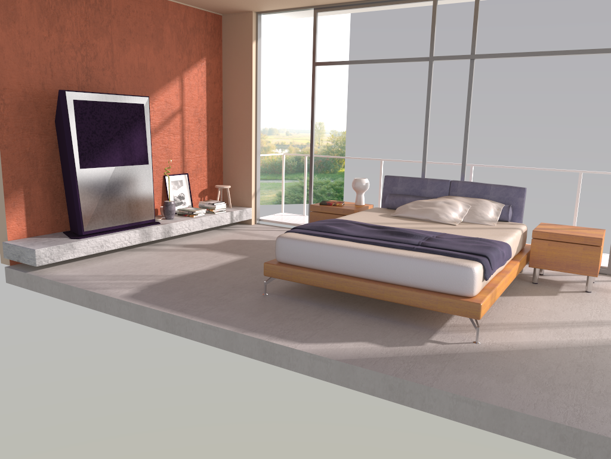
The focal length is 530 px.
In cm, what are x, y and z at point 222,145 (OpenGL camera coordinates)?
(-131, 133, -837)

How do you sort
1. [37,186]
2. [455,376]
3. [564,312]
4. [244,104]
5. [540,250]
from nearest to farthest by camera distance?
[455,376] < [564,312] < [540,250] < [37,186] < [244,104]

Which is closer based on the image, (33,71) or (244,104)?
(33,71)

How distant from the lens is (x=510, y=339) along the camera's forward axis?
13.2 ft

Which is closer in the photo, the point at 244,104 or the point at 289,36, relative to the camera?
the point at 244,104

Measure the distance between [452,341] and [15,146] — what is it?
4.77m

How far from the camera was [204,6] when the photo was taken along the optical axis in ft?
24.6

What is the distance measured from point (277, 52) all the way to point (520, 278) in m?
21.3

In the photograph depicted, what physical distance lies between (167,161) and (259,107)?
1648 mm

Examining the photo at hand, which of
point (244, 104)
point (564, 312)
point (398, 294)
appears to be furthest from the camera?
point (244, 104)

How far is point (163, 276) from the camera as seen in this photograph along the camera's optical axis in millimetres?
5421

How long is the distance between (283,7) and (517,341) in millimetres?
5555

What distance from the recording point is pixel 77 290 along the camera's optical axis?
197 inches

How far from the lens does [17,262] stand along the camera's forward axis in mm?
5732

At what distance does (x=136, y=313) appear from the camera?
4.60 m

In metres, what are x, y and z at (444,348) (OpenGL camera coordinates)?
(1.00, -0.86, -3.82)

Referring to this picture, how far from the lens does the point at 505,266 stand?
4925 millimetres

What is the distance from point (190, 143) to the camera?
305 inches

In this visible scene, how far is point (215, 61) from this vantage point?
7.99 metres

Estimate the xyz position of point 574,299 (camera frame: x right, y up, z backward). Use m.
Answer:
(2.54, -0.66, -5.00)

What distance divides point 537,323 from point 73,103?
5.04 metres

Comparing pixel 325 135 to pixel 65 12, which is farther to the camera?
pixel 325 135

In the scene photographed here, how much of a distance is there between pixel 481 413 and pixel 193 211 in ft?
16.7
